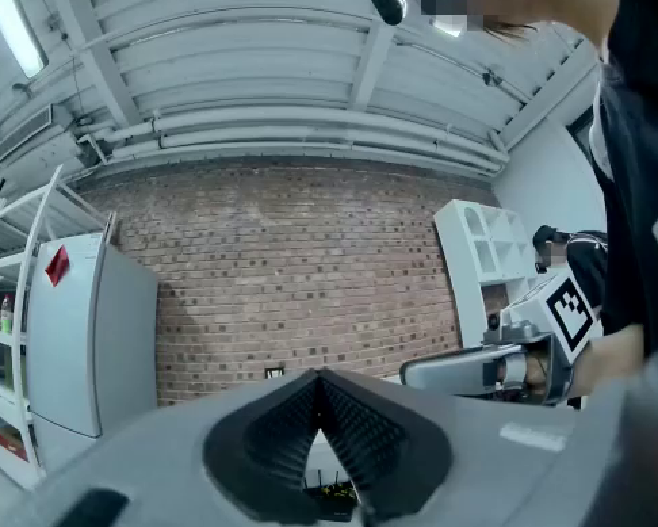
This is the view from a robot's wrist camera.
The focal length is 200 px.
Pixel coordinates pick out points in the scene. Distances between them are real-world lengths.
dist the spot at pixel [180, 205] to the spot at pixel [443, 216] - 209 cm
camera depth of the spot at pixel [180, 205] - 132 cm
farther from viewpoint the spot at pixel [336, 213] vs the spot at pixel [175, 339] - the spot at pixel [336, 213]
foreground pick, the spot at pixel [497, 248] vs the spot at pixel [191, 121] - the spot at pixel [191, 121]
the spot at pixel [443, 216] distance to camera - 156 cm
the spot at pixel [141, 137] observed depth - 112 cm
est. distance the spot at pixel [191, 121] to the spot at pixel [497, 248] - 252 cm
